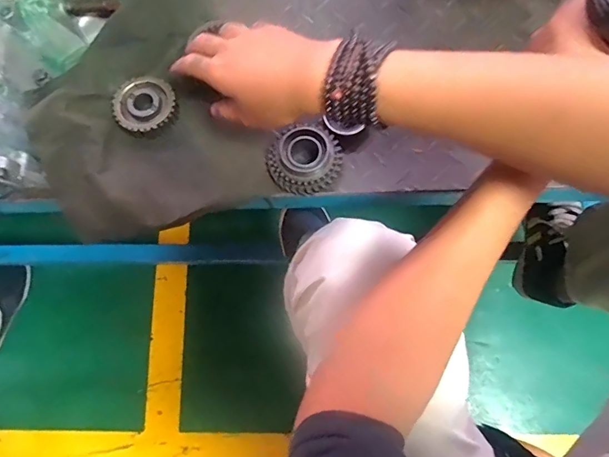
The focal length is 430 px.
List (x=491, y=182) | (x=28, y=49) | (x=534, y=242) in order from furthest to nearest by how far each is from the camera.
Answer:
(x=534, y=242), (x=28, y=49), (x=491, y=182)

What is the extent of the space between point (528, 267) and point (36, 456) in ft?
3.96

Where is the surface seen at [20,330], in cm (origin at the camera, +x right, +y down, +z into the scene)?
(-74.5, 26.6, 111.7)

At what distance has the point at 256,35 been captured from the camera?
0.37m

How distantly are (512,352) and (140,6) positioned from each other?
1049mm

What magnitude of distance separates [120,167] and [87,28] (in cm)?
17.2

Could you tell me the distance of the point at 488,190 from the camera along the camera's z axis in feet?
1.05

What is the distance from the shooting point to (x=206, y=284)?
1168mm

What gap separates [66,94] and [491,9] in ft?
1.67

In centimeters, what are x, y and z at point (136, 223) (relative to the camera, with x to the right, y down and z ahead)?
(-17.8, -0.6, 45.1)

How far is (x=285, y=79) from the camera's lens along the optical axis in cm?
31.6

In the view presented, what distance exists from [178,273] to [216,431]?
40.4 centimetres

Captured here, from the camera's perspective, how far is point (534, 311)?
1048 millimetres

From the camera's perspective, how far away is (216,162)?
495mm

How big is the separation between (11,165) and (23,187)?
5.5 cm

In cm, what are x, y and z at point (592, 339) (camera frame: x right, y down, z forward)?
(66.9, 25.7, 102.5)

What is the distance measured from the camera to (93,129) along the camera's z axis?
456 mm

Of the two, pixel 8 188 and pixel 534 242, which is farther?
pixel 534 242

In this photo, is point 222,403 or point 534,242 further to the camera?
point 222,403

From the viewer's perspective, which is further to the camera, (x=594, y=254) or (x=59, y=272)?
(x=59, y=272)

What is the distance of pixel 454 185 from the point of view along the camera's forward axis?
458 millimetres

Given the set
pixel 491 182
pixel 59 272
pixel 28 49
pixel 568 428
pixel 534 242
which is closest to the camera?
pixel 491 182

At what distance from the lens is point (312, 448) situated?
285 mm
